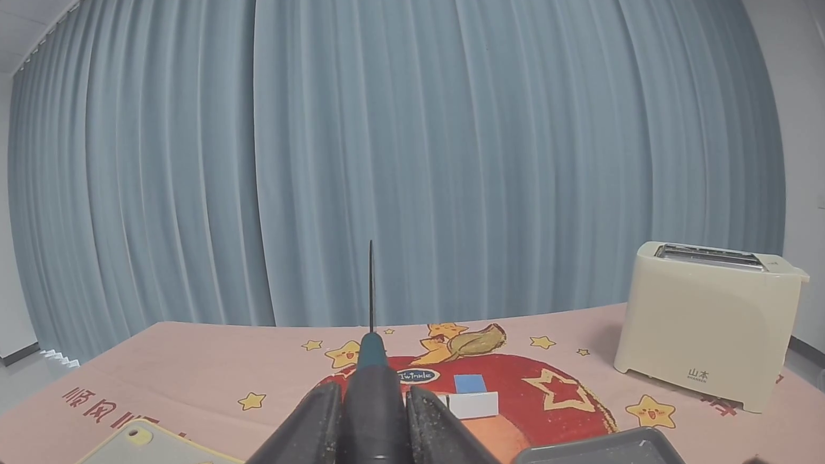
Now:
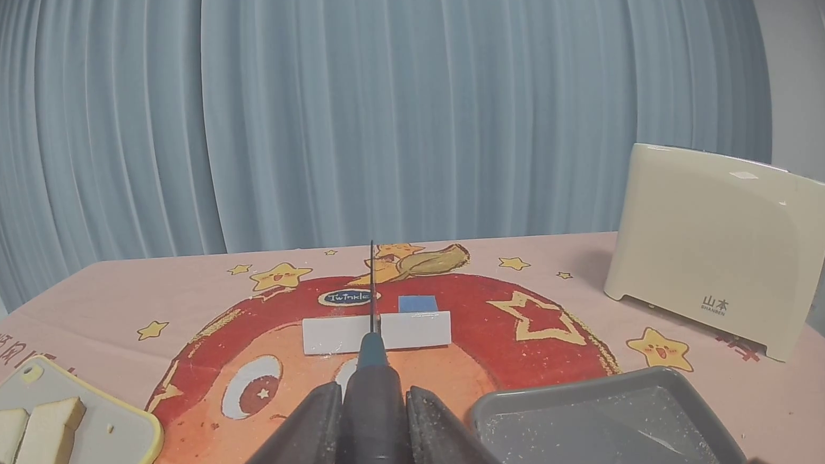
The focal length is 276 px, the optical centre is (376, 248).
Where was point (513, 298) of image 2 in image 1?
[542, 375]
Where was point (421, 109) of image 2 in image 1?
[454, 186]
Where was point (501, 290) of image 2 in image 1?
[533, 368]
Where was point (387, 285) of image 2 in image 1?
[443, 365]
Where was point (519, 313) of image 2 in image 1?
[546, 388]
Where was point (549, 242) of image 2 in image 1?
[572, 318]
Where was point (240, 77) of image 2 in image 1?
[290, 153]
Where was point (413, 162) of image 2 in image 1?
[448, 234]
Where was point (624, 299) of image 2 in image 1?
[628, 372]
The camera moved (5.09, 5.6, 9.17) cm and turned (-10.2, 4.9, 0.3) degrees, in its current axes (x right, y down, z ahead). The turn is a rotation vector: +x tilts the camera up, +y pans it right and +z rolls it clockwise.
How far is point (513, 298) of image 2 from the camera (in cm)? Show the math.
Match in image 1: (542, 375)
Lens distortion: too large to triangulate
Depth by eye ≈ 26.2 cm
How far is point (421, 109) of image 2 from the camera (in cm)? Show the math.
Match in image 1: (454, 186)
Lens distortion: too large to triangulate
Depth by eye ≈ 81.5 cm
